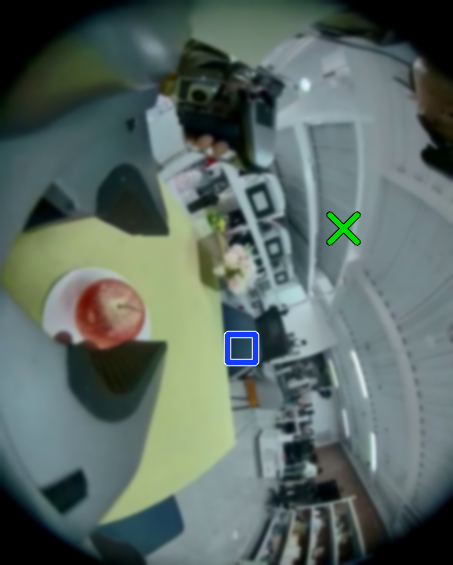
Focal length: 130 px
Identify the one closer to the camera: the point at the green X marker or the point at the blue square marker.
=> I'd say the point at the blue square marker.
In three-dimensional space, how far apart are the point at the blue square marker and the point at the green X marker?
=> It comes to 140.9 cm.
